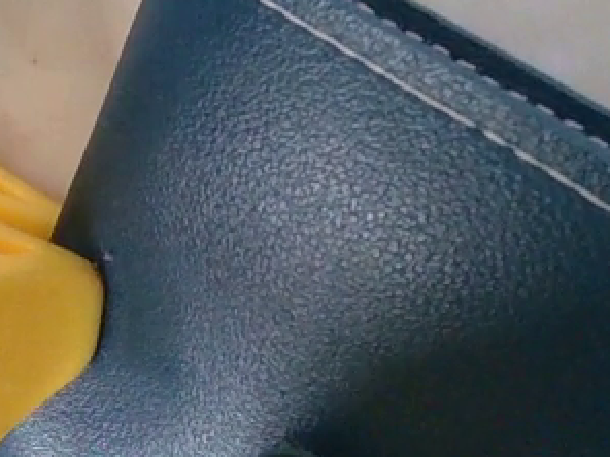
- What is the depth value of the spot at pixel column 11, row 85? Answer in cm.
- 11.2 cm.
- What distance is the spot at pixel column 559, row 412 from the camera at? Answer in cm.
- 7.7 cm.
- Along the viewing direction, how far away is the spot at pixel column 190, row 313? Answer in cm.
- 9.3 cm.
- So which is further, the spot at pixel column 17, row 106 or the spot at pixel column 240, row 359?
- The spot at pixel column 17, row 106.
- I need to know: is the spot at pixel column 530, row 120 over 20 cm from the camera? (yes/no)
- No.
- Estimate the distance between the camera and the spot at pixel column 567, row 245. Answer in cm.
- 7.4 cm.
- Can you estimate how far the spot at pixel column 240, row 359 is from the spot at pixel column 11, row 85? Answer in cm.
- 5.3 cm.
